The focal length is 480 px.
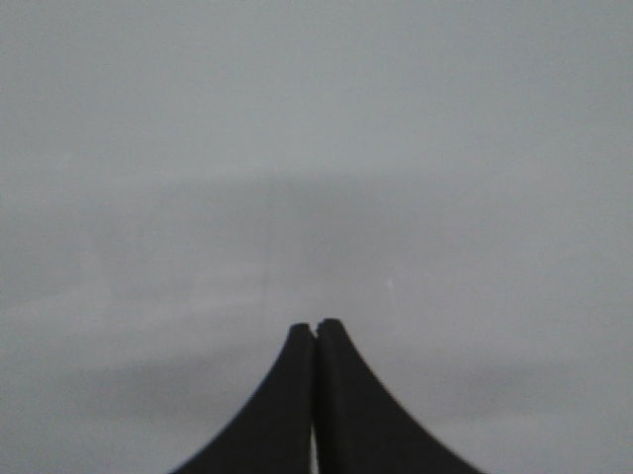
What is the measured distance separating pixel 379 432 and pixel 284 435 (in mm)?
14

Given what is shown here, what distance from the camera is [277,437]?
0.070 m

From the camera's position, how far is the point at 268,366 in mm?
224

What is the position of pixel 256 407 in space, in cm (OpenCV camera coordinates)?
(-1.0, 3.0, 8.0)

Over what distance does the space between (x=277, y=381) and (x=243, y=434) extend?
0.68 inches

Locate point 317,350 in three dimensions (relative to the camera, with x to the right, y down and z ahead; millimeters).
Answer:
(0, 26, 104)

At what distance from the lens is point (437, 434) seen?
0.238 m

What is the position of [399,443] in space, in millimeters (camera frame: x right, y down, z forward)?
(11, 30, 68)

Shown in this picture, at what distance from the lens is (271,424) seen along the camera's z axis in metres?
0.073

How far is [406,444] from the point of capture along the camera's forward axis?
68 millimetres

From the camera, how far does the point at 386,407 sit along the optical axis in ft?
0.258

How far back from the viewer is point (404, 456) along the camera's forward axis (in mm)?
65

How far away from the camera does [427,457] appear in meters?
0.065

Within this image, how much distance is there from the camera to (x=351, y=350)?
0.318 ft
